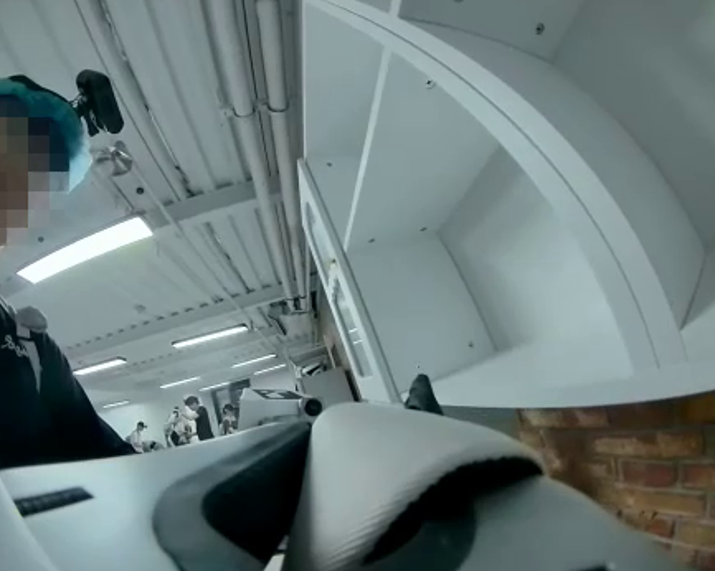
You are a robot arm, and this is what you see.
Depth-wise, the spot at pixel (342,367) or the spot at pixel (449,357): which comes first?
a. the spot at pixel (449,357) b. the spot at pixel (342,367)
-> a
Please give distance of the spot at pixel (326,221) from the spot at pixel (256,231).
a. 841.7 centimetres b. 204.7 centimetres c. 415.1 centimetres
-> b
How do the spot at pixel (317,98) and the spot at pixel (256,231) compare, which is closer to the camera?
a. the spot at pixel (256,231) b. the spot at pixel (317,98)
-> b
